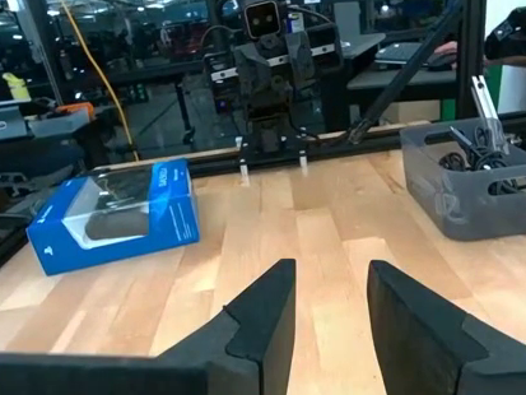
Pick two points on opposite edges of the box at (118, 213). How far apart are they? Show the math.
True size ≈ 19.1 cm
Opposite edges: (28, 234), (194, 197)
Apparent size = sqrt((194 - 28)^2 + (234 - 197)^2) = 170 px
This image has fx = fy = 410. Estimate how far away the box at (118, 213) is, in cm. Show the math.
Depth = focal length * true size / apparent size = 410 * 19.1 / 170 = 46.1 cm
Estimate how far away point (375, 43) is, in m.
1.323
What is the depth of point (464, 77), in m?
0.724
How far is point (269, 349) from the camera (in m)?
0.064
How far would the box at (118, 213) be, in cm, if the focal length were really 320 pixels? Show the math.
Depth = focal length * true size / apparent size = 320 * 19.1 / 170 = 36.0 cm
